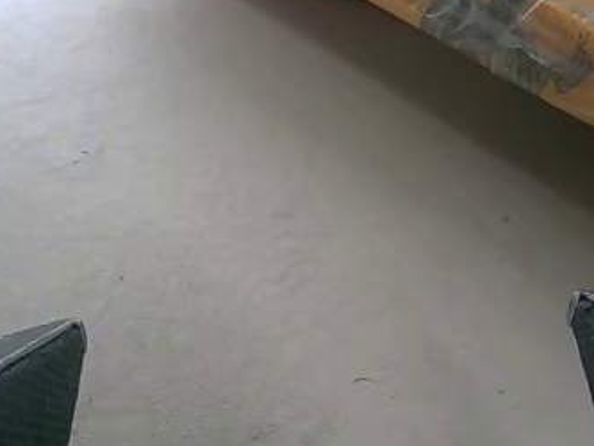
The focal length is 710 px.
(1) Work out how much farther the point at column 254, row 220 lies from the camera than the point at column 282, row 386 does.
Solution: around 31 mm
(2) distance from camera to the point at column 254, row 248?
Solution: around 159 mm
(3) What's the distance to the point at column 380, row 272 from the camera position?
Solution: around 159 mm
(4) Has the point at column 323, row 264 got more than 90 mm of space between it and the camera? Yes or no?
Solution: yes
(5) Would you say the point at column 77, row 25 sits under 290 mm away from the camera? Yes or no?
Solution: yes
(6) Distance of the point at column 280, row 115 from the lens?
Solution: around 195 mm
